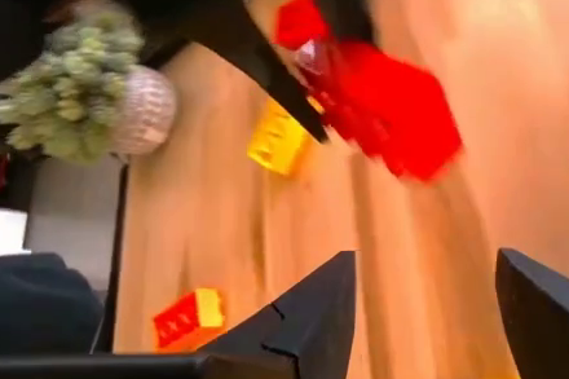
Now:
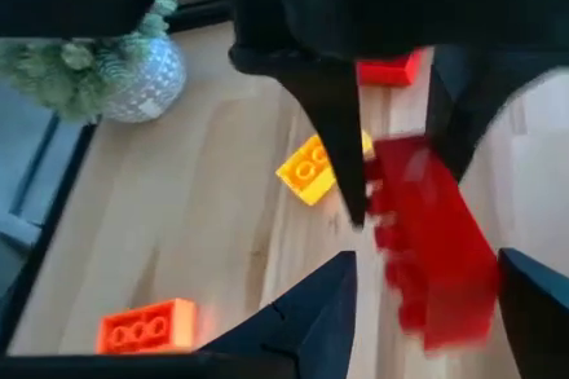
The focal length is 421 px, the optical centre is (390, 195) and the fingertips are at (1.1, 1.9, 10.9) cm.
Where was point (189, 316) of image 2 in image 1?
[213, 301]
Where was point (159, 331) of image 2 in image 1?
[192, 319]
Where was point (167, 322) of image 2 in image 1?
[195, 310]
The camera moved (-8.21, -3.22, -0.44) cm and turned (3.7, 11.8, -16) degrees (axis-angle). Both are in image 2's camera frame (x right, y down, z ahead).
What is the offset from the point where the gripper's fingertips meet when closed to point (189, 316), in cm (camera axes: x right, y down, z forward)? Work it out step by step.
In image 1: (213, 301)
Lens distortion: small
Without the rotation = (213, 301) rotated by (-3.7, -11.8, 16) degrees = (65, 271)
Parallax in x = 65 - 189 = -124 px
Pixels from centre = 65 - 390 = -325 px
Depth = (focal length * move right - pixels from centre * move ahead) / parallax = (421 * (-8.21) - (-325) * (-0.44)) / (-124) = (-3456.41 - 143) / (-124) = -3599.41 / (-124) = 29.0 cm
Right of the camera: about -14.0 cm
Down from the camera: about 8.4 cm
Offset = (right, down, depth) - fingertips = (-14.0, 8.4, 29.0) - (1.1, 1.9, 10.9) = (-15.1, 6.5, 18.1) cm
Between the fingers? no
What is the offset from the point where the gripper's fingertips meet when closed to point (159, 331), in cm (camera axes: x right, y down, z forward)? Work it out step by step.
In image 1: (192, 319)
Lens distortion: small
Without the rotation = (192, 319) rotated by (-3.7, -11.8, 16) degrees = (32, 286)
Parallax in x = 32 - 159 = -127 px
Pixels from centre = 32 - 390 = -358 px
Depth = (focal length * move right - pixels from centre * move ahead) / parallax = (421 * (-8.21) - (-358) * (-0.44)) / (-127) = (-3456.41 - 157.52) / (-127) = -3613.93 / (-127) = 28.5 cm
Right of the camera: about -15.8 cm
Down from the camera: about 9.3 cm
Offset = (right, down, depth) - fingertips = (-15.8, 9.3, 28.5) - (1.1, 1.9, 10.9) = (-16.9, 7.4, 17.6) cm
Between the fingers? no
